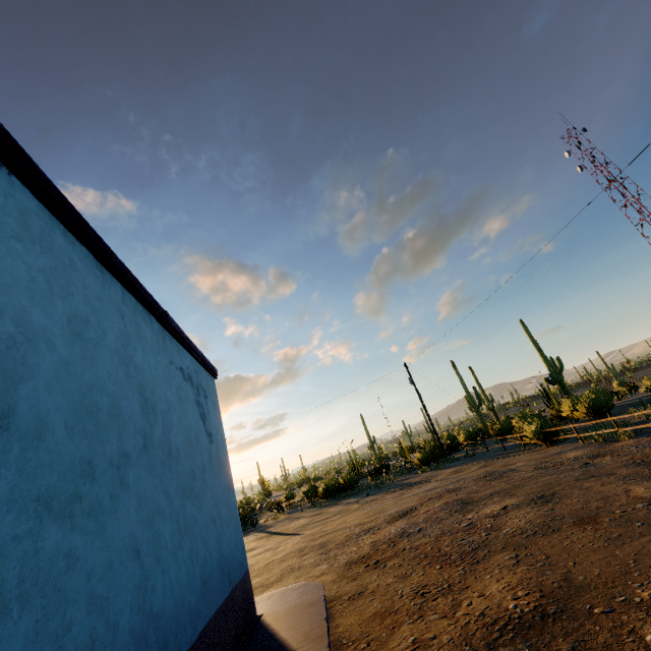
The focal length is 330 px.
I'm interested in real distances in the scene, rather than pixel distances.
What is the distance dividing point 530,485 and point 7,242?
453 inches

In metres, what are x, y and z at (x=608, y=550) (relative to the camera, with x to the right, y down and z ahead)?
(3.58, 2.85, 4.12)

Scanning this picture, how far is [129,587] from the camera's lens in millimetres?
2699

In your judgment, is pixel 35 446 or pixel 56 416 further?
pixel 56 416

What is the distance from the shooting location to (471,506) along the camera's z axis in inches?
346

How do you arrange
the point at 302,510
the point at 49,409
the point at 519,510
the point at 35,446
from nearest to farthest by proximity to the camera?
the point at 35,446
the point at 49,409
the point at 519,510
the point at 302,510

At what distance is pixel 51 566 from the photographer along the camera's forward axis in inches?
79.4

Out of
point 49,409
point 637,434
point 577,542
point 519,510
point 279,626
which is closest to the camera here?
point 49,409

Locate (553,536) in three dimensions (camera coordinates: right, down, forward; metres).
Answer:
(3.60, 3.32, 5.12)

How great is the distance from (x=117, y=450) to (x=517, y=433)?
70.5ft

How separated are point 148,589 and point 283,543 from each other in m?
12.7

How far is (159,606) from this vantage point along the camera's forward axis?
3.04 m

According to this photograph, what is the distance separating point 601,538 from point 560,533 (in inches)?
28.8

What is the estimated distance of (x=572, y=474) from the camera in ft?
28.9

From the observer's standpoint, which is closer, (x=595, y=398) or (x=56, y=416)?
(x=56, y=416)

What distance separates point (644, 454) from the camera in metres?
8.79

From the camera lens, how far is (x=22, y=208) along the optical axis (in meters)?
2.67

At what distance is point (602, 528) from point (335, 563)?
575cm

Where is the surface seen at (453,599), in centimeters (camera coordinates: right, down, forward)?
(167, 360, 427)

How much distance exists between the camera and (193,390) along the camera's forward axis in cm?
605

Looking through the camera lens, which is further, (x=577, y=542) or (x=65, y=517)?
(x=577, y=542)

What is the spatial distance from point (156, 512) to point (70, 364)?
1.84m

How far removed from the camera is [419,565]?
5922mm
